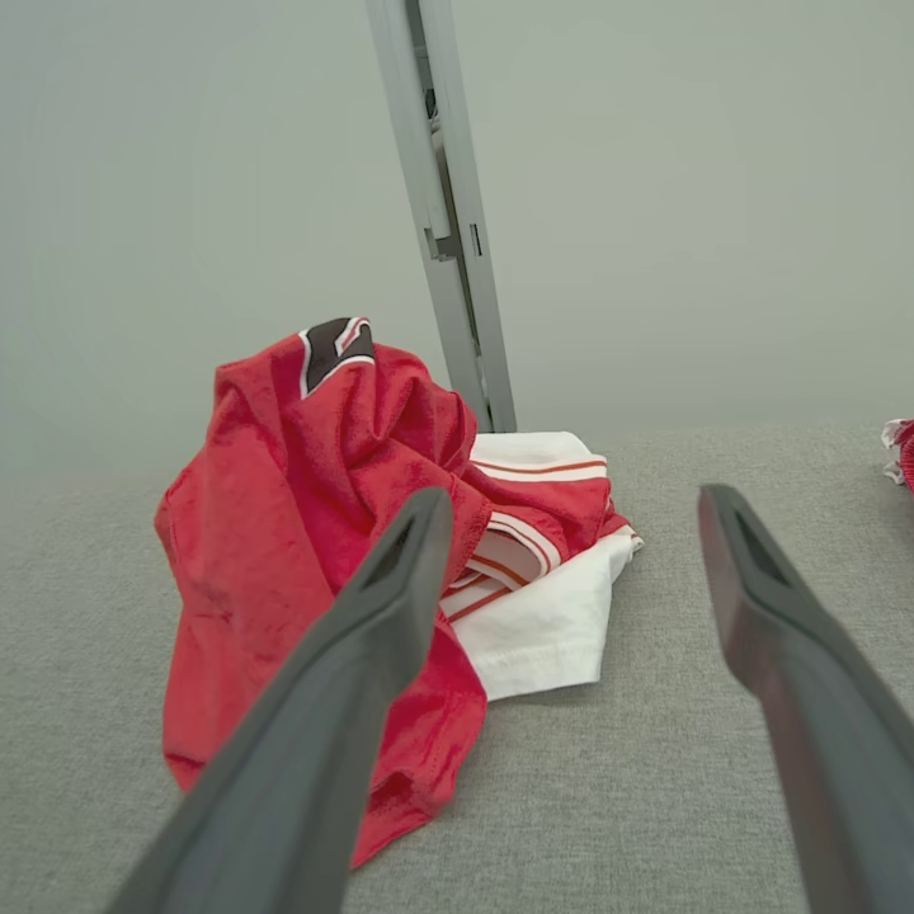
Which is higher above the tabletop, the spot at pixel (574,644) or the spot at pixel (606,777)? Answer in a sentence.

Of the spot at pixel (574,644) and the spot at pixel (606,777), the spot at pixel (574,644) is higher.

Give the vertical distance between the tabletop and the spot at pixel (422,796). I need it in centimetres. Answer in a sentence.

Measured up from the tabletop, the spot at pixel (422,796) is at 1.6 centimeters.

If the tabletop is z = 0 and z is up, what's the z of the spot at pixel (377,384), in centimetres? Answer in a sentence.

Measured up from the tabletop, the spot at pixel (377,384) is at 13.2 centimeters.

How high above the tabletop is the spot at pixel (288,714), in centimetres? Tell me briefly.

The spot at pixel (288,714) is 16.2 centimeters above the tabletop.

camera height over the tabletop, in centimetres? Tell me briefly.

The lens's height over the tabletop is 21.4 centimeters.

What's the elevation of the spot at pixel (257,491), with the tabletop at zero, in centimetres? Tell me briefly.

The spot at pixel (257,491) is 11.1 centimeters above the tabletop.

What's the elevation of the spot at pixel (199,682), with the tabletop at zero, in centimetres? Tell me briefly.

The spot at pixel (199,682) is 3.8 centimeters above the tabletop.

